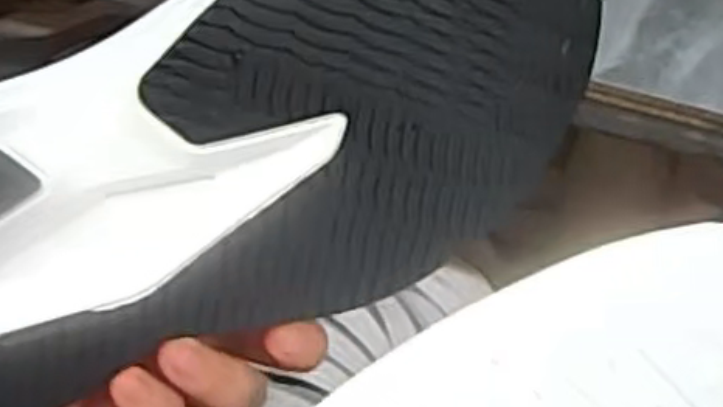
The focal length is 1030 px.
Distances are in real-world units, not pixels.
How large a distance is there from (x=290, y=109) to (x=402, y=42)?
3.8 cm

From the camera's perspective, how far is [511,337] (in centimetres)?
33.2

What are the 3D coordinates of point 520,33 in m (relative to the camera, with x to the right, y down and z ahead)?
(0.049, -0.052, 0.316)

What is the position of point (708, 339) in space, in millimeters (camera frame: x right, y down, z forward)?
(100, 39, 306)

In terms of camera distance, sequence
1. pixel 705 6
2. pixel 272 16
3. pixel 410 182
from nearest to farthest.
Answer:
pixel 272 16
pixel 410 182
pixel 705 6

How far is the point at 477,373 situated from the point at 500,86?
0.090 meters

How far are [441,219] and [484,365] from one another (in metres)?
0.049

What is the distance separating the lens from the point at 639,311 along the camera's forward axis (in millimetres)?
321

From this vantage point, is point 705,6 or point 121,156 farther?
point 705,6

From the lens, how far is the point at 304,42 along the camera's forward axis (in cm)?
28.6

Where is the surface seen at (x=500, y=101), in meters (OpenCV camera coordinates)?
(0.042, -0.031, 0.317)

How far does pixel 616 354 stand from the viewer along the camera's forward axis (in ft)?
1.035

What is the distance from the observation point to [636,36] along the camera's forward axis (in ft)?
1.884

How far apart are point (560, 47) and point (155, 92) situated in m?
0.132

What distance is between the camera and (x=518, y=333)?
332 millimetres

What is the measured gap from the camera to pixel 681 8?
0.587 meters

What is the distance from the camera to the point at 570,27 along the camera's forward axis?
0.331 m

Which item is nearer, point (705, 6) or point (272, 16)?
point (272, 16)

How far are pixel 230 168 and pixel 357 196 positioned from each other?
39 mm

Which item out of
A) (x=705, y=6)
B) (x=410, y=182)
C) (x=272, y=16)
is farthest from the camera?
(x=705, y=6)

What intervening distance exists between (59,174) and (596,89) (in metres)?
0.351

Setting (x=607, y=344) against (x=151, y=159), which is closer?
(x=151, y=159)

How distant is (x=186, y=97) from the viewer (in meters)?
0.280
